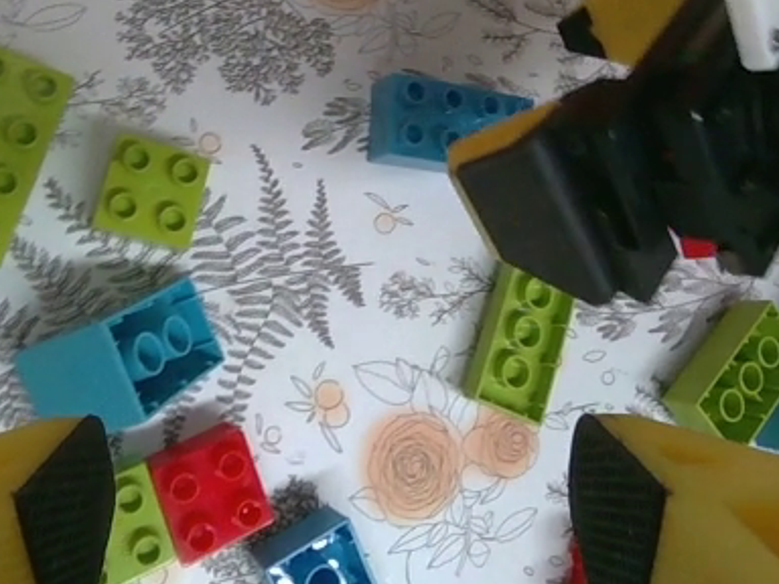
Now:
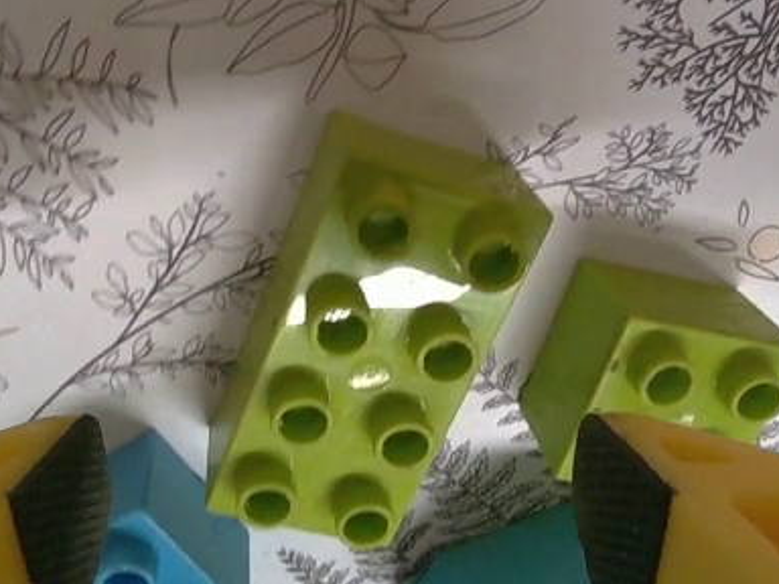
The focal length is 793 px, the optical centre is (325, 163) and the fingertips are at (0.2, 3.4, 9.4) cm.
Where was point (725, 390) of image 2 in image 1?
[168, 169]
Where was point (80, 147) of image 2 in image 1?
out of view
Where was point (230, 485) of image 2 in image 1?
out of view
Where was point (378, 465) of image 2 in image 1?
out of view
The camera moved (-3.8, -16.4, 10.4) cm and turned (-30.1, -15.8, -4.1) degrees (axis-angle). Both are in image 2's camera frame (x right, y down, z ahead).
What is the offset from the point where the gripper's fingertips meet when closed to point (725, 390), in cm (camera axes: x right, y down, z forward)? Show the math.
Match in image 1: (168, 169)
Lens distortion: small
Without the rotation = (168, 169) rotated by (30.1, 15.8, 4.1) degrees = (404, -292)
Disparity in y = -292 - 390 = -682 px
Pixels from centre = -292 - 163 = -455 px
Depth = (focal length * move down - pixels from centre * move ahead) / disparity = (793 * (-16.4) - (-455) * 10.4) / (-682) = (-13005.2 - (-4732)) / (-682) = -8273.2 / (-682) = 12.1 cm
Right of the camera = (x - centre x) * depth / focal length = (725 - 325) * 12.1 / 793 = 6.1 cm
Down from the camera = (y - centre y) * depth / focal length = (390 - 163) * 12.1 / 793 = 3.5 cm
From the fingertips = (right, down, depth) - fingertips = (6.1, 3.5, 12.1) - (0.2, 3.4, 9.4) = (5.9, 0.1, 2.7) cm
Is that point where the fingertips would close? no
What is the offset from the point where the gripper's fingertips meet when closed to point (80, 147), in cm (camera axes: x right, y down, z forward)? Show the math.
Match in image 1: out of view, so can't triangulate
Estimated depth: about 12.0 cm
Right of the camera = (x - centre x) * depth / focal length = (80 - 325) * 12.0 / 793 = -3.7 cm
Down from the camera = (y - centre y) * depth / focal length = (147 - 163) * 12.0 / 793 = -0.2 cm
From the fingertips = (right, down, depth) - fingertips = (-3.7, -0.2, 12.0) - (0.2, 3.4, 9.4) = (-3.9, -3.6, 2.6) cm
Is that point where the fingertips would close? no
